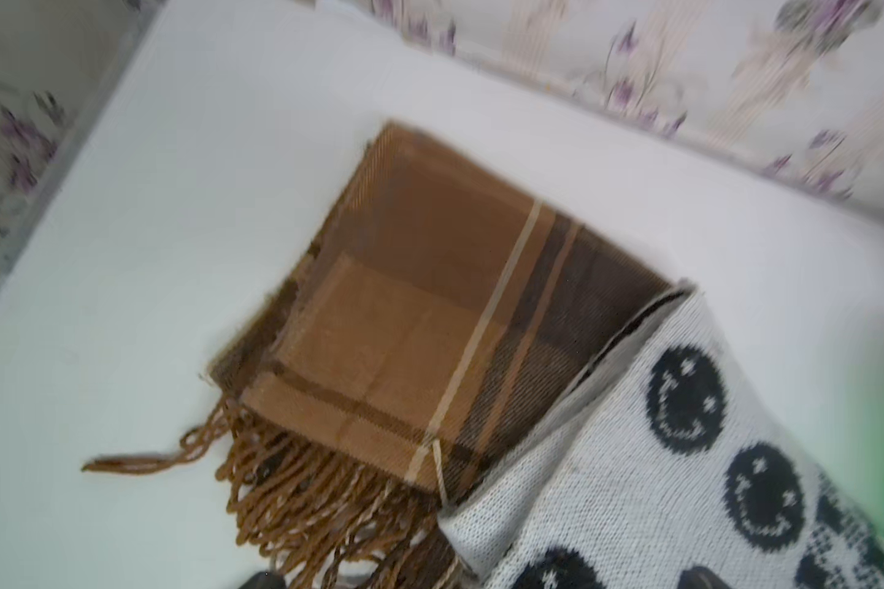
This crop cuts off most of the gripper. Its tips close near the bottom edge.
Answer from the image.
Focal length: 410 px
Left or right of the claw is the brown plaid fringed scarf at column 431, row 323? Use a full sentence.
In the photo, the brown plaid fringed scarf at column 431, row 323 is found to the left of the gripper.
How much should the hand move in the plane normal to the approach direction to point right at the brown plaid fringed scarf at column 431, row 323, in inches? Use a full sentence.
In gripper coordinates, pointing the fingers straight at the brown plaid fringed scarf at column 431, row 323 calls for a shift of 1.5 in left and 0.9 in down.
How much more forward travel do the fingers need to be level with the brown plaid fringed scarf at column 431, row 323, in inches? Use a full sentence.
Along where the gripper points, the separation between its tips and the brown plaid fringed scarf at column 431, row 323 is 8.0 in.
